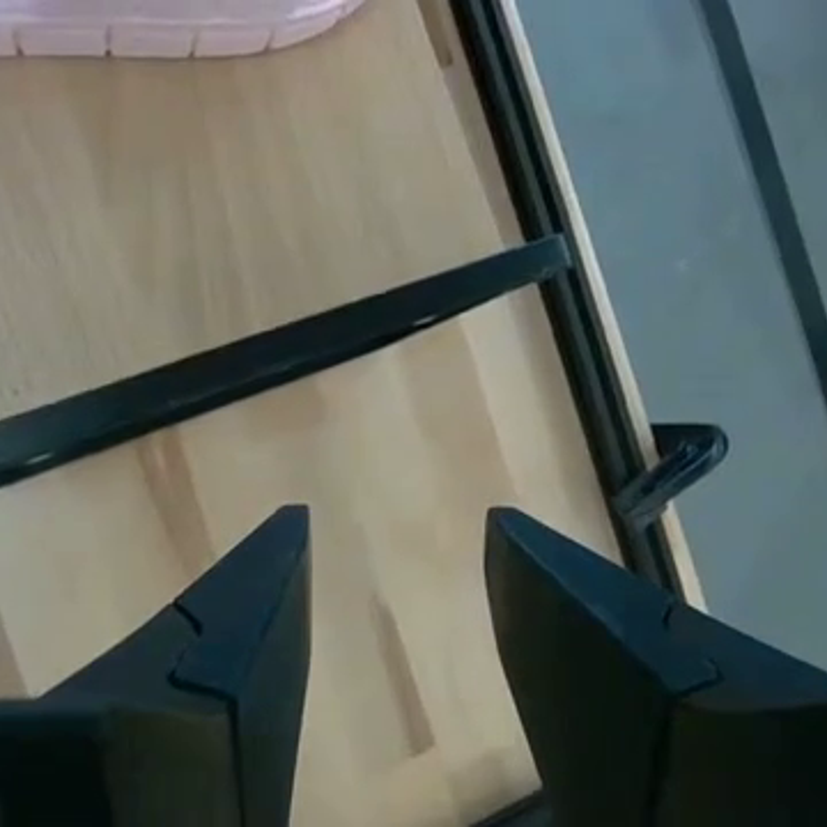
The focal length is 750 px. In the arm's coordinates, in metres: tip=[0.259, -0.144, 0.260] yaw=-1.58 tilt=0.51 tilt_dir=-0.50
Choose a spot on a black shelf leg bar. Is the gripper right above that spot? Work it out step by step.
Black shelf leg bar: pixel (210, 380)
Where the gripper would land: (228, 498)
Error right in the picture: about -0.023 m
Error up in the picture: about 0.035 m
Picture right, in the arm's axes = (cos(yaw), sin(yaw)) = (cos(-1.58), sin(-1.58)) = (-0.009, -1.000)
Picture up, in the arm's axes = (-sin(yaw), cos(yaw)) = (1.000, -0.009)
Move = error right * picture right + error up * picture up = -0.023 * (-0.009, -1.000) + 0.035 * (1.000, -0.009) = (0.035, 0.023) m
Goal = tip + move = (0.259, -0.144) + (0.035, 0.023) = (0.294, -0.121) m
Distance to move = sqrt(0.035^2 + 0.023^2) = 0.042 m
Lined up (within 0.02 m)? 0.042 >= 0.02, so no
